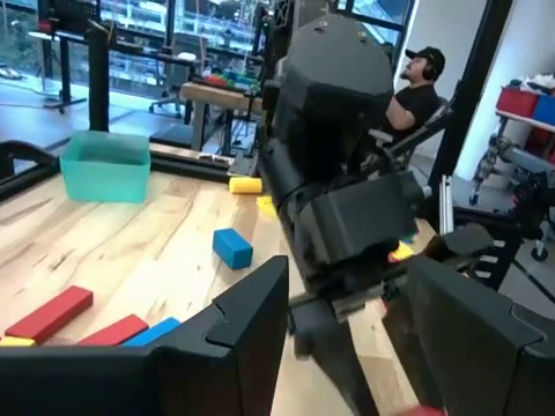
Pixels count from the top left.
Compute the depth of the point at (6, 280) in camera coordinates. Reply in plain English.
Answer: It's 0.422 meters away.
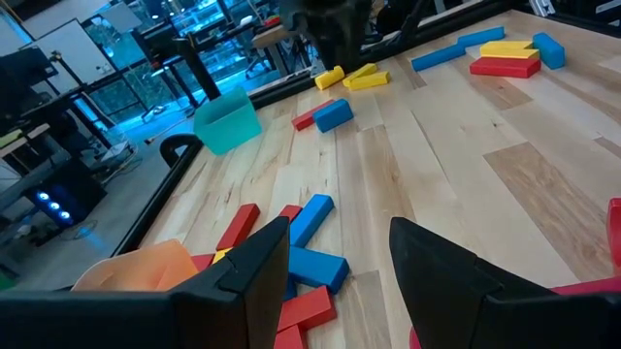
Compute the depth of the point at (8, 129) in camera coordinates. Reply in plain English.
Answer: It's 3.215 meters away.
